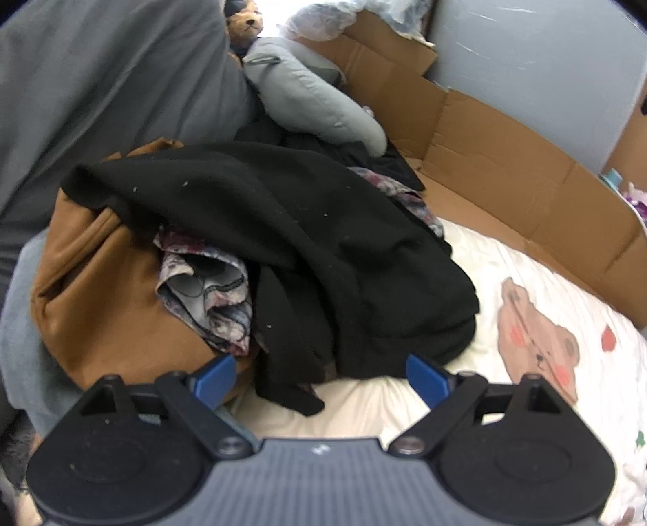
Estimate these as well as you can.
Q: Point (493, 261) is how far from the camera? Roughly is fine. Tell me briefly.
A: Looks like 46 cm.
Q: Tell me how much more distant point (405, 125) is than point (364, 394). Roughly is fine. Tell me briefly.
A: By about 28 cm.
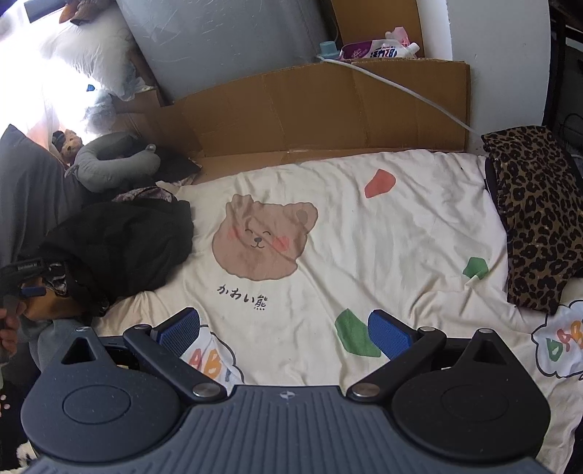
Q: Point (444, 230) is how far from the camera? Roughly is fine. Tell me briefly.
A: Looks like 38 cm.
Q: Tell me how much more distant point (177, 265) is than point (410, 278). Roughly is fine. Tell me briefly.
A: By about 16 cm.
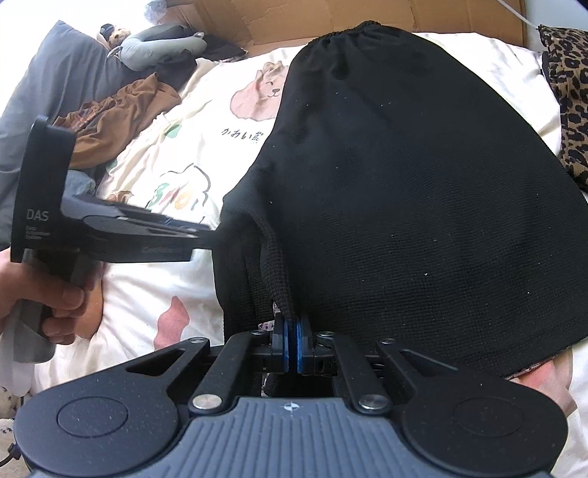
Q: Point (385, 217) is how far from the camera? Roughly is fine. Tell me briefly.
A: Looks like 21 cm.
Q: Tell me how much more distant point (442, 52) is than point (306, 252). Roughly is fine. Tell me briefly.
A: By about 7 cm.
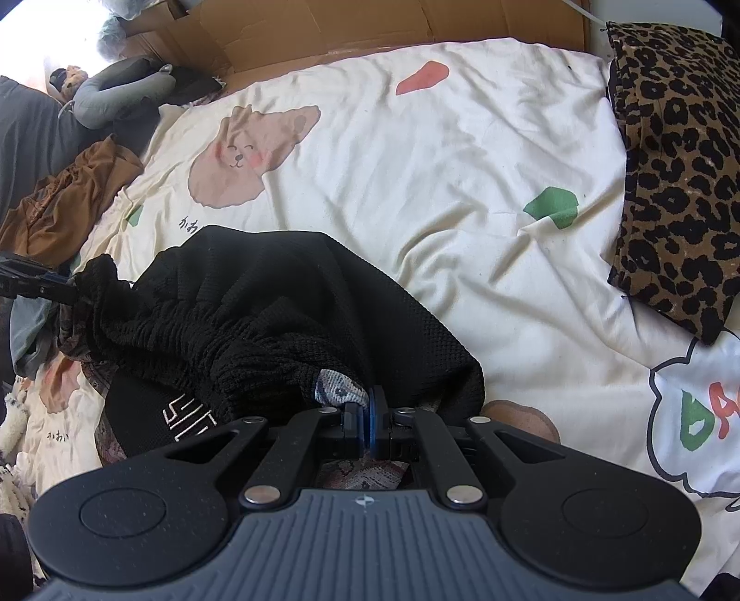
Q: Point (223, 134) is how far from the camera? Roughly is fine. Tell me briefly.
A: Looks like 43 cm.
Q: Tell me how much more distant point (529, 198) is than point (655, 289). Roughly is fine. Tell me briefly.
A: By about 8 cm.
